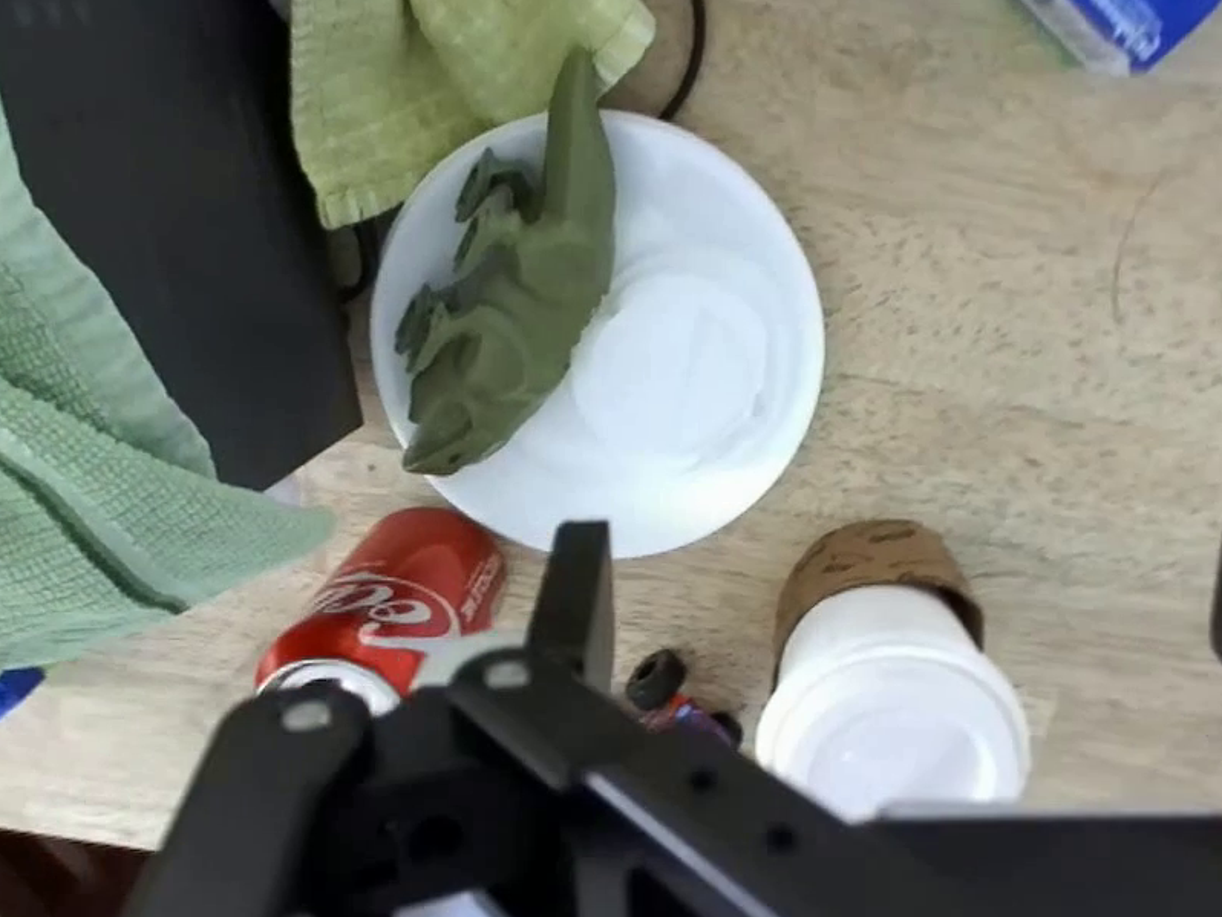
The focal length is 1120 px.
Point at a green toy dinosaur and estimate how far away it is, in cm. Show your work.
Location: (486, 339)
Endpoints: (426, 473), (596, 106)
Apparent span = √((596 - 426)² + (473 - 106)²) = 404 px
Real span ≈ 15.0 cm
Depth = focal length × real span / apparent span = 1120 × 15.0 / 404 = 41.6 cm
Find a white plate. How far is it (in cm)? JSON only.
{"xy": [656, 441], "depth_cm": 42.5}
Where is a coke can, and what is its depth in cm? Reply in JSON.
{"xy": [405, 606], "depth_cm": 39.9}
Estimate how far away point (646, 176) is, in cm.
40.4
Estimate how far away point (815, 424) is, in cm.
45.6
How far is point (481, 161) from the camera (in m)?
0.400
